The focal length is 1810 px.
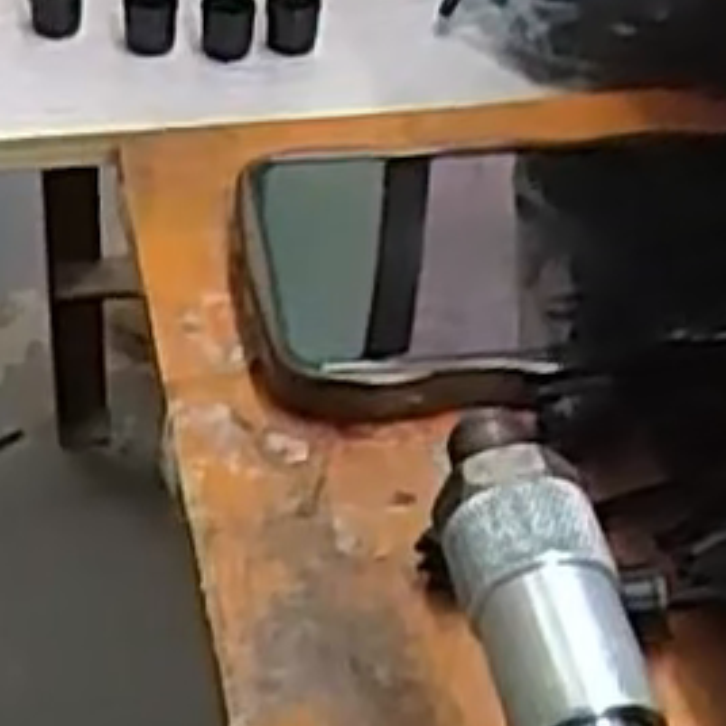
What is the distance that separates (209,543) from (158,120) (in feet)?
0.489

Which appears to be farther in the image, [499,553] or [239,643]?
[239,643]

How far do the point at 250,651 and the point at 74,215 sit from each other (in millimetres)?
944

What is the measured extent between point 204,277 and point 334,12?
0.119m

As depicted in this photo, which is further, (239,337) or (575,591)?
(239,337)

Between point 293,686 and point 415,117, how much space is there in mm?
176

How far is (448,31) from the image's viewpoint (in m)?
0.507

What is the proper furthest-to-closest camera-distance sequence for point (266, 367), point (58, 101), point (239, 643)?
point (58, 101) → point (266, 367) → point (239, 643)

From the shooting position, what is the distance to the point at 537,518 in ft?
0.913

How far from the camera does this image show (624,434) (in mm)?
383

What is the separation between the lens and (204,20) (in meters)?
0.486

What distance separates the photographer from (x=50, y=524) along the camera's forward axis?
1.315 m

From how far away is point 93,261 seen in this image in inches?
50.30

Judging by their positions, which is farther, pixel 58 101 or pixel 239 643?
pixel 58 101

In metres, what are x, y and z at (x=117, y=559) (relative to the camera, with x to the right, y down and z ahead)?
(-0.177, 0.141, 1.310)

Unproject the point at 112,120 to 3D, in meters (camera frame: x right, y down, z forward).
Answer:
(-0.065, -0.063, 0.465)

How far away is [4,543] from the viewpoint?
1.314m

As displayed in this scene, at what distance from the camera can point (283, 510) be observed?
374 millimetres

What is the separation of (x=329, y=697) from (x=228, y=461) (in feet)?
0.200

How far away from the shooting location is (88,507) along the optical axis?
131.4 centimetres

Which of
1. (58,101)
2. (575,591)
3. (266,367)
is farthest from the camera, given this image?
(58,101)

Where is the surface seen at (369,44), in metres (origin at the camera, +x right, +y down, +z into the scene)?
(0.002, -0.090, 0.508)

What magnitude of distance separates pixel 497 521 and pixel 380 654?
80 mm
